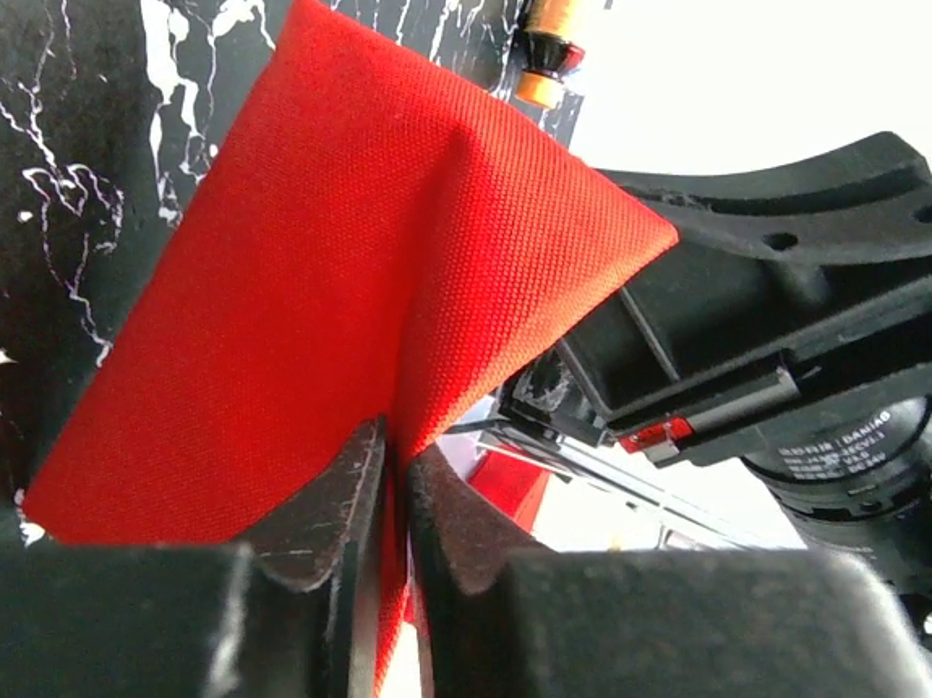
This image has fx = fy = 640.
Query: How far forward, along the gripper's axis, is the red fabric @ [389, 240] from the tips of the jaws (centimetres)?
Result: 2.6 cm.
